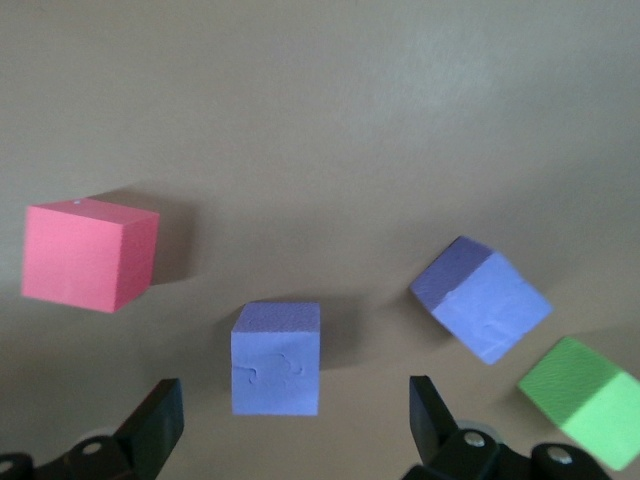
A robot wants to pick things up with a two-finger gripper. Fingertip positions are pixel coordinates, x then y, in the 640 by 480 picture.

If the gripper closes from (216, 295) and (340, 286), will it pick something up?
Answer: No

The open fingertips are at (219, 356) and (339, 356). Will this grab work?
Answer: Yes

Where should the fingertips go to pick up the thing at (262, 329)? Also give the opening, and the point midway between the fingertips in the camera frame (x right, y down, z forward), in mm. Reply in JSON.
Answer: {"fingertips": [[225, 353], [333, 353]], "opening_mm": 80, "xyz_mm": [-32, 82, 284]}

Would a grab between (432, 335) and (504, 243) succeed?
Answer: Yes

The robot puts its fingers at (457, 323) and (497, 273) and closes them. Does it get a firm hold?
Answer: No

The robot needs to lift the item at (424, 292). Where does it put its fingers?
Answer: [[444, 336], [510, 259]]

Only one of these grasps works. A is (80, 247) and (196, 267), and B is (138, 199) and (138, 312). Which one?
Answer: B

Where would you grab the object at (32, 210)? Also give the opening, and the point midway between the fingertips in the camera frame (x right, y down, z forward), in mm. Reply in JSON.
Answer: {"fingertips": [[68, 189], [130, 306]], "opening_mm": 90, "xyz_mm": [-155, 6, 268]}

